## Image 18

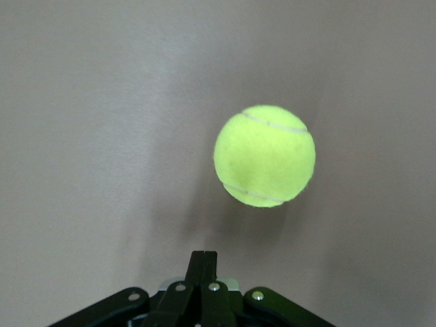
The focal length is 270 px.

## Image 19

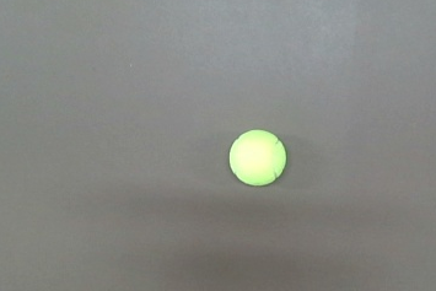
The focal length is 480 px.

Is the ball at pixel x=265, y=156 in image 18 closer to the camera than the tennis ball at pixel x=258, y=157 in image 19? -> yes
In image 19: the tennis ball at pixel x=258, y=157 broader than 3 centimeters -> yes
